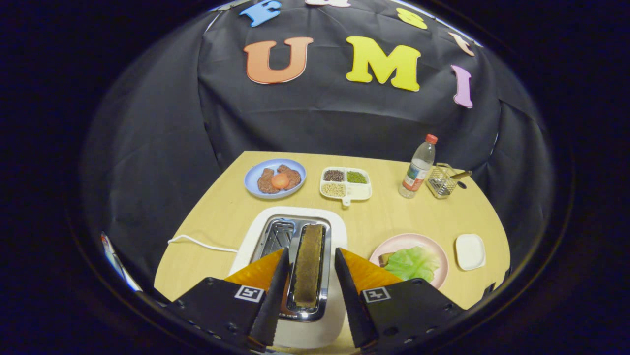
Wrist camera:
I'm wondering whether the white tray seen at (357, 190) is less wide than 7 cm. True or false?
false

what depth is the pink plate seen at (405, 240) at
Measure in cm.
30.4 cm

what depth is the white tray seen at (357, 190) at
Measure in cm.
45.9 cm

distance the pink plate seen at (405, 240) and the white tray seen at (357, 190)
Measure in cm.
21.9 cm

